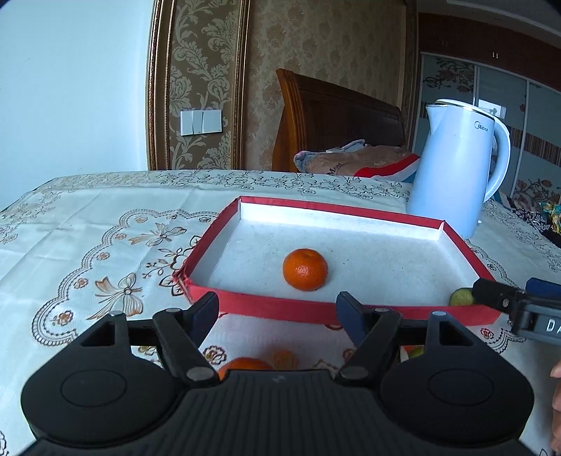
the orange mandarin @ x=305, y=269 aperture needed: 4.3 centimeters
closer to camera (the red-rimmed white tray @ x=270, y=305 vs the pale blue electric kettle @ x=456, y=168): the red-rimmed white tray
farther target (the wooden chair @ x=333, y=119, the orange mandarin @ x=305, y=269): the wooden chair
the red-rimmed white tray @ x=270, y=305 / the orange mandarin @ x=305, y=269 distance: 5.2 centimeters
